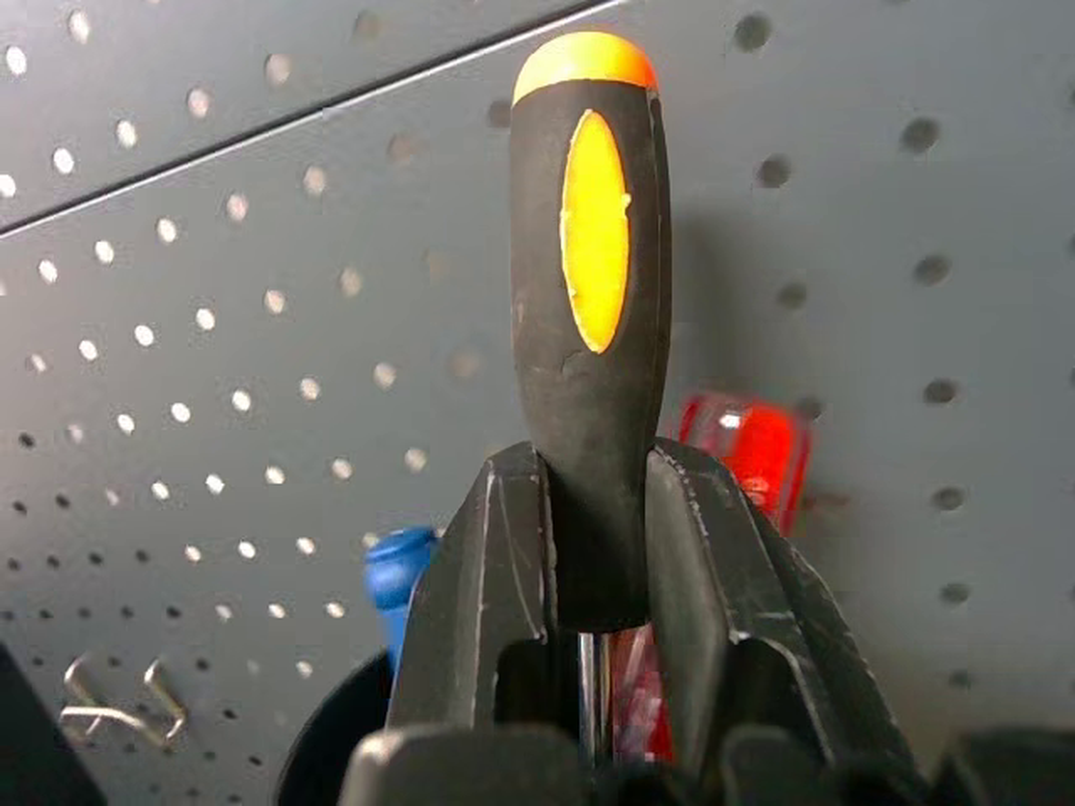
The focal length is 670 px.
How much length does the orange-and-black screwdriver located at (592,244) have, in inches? Approximately 3.2 inches.
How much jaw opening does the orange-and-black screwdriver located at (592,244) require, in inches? Maybe 0.8 inches.
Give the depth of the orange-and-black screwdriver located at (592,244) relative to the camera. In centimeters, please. Roughly 8.5 centimeters.
